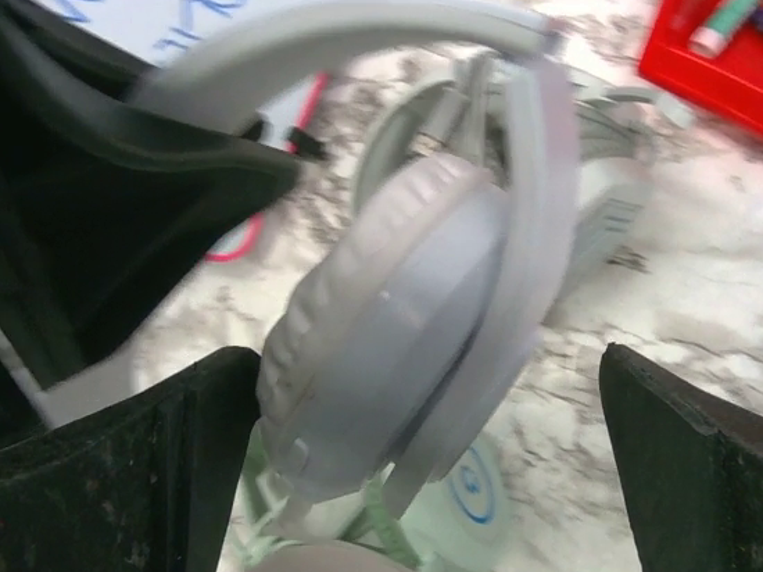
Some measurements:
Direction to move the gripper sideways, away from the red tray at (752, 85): left.
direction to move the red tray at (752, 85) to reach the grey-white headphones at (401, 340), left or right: left
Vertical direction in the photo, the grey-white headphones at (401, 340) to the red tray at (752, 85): up.
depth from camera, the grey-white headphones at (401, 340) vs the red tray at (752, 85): closer
